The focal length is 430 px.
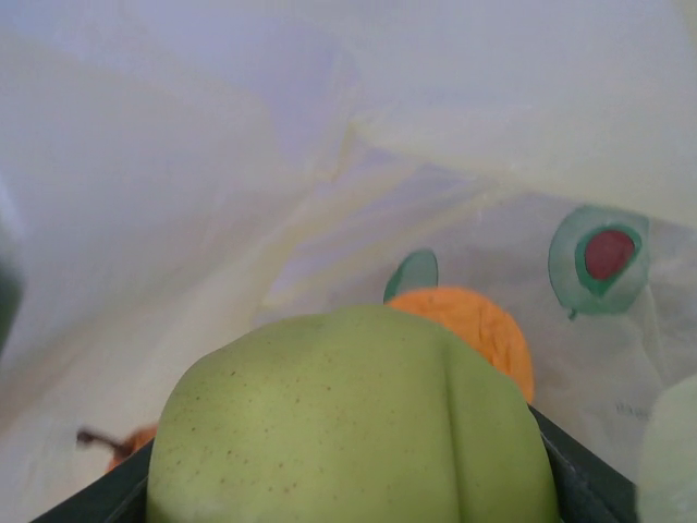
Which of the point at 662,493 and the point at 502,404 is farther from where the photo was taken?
the point at 662,493

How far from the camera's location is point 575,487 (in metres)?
0.060

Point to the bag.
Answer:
(218, 163)

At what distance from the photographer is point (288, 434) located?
6.5cm

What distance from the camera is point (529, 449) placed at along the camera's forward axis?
68 mm

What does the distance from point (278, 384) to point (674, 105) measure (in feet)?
0.895

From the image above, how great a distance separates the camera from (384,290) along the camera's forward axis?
24.2 centimetres

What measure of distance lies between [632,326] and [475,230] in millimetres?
93

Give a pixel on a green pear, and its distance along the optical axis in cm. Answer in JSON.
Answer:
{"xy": [349, 425], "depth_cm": 6.6}

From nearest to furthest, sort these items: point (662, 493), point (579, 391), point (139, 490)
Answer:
point (139, 490) < point (662, 493) < point (579, 391)

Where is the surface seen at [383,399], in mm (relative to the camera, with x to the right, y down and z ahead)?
(5, 22, 69)

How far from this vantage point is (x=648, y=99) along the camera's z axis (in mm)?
244

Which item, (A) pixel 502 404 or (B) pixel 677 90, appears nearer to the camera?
(A) pixel 502 404

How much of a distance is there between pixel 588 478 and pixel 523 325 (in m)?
0.142

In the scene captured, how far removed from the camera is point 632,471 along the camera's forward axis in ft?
0.472

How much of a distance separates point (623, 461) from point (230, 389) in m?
0.146

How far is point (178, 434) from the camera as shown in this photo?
0.065 meters

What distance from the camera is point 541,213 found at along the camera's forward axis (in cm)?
22.8

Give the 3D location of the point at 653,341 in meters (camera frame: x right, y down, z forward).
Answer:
(0.119, 0.031, 0.166)

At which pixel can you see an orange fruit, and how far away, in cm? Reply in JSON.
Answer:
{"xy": [474, 327], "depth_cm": 15.9}
